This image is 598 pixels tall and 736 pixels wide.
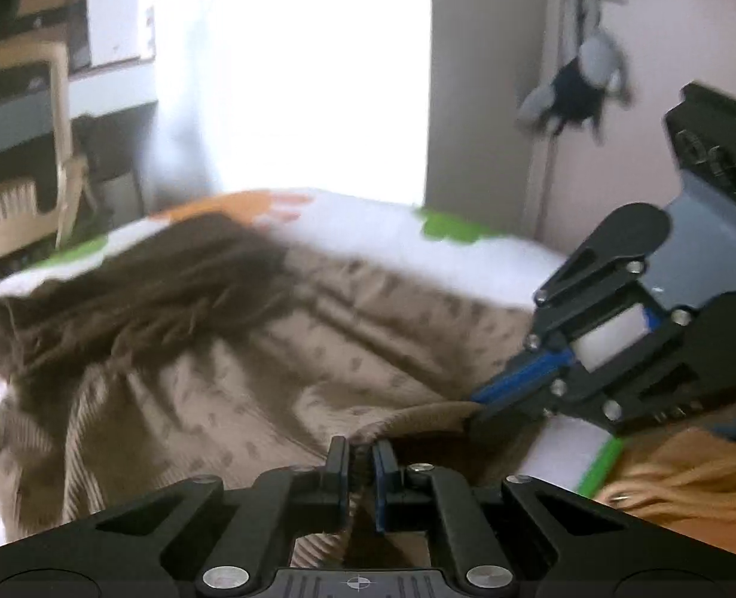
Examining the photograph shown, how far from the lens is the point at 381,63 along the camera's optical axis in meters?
0.804

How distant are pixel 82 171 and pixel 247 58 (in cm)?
51.8

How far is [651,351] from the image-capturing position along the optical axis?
0.136 m

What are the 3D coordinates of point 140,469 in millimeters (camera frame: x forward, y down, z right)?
(214, 94, -128)

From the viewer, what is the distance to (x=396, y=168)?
90.3 cm

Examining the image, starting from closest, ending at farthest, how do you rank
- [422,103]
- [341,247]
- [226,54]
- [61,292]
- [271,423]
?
[271,423]
[61,292]
[341,247]
[422,103]
[226,54]

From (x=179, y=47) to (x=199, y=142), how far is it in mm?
348

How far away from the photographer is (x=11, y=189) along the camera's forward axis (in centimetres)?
82.7

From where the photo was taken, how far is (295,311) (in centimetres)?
33.9

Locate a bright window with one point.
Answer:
(296,64)

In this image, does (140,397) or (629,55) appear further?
(629,55)

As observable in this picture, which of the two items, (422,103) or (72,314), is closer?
(72,314)

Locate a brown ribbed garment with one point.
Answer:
(213, 357)

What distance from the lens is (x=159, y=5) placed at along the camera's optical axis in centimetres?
117.9

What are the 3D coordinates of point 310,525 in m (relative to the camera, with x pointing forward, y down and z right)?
(0.088, 0.049, -0.013)

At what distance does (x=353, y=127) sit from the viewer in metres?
0.921

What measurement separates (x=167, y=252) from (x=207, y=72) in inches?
41.93

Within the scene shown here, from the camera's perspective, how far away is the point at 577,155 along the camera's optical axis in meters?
1.172

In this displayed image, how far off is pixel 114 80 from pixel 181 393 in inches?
55.01
